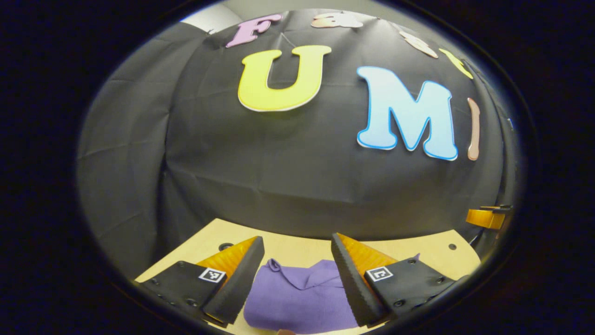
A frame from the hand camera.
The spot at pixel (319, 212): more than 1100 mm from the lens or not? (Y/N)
N
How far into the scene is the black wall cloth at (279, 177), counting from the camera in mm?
495 mm
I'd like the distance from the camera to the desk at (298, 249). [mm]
455 mm
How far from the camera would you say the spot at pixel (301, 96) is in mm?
445 mm
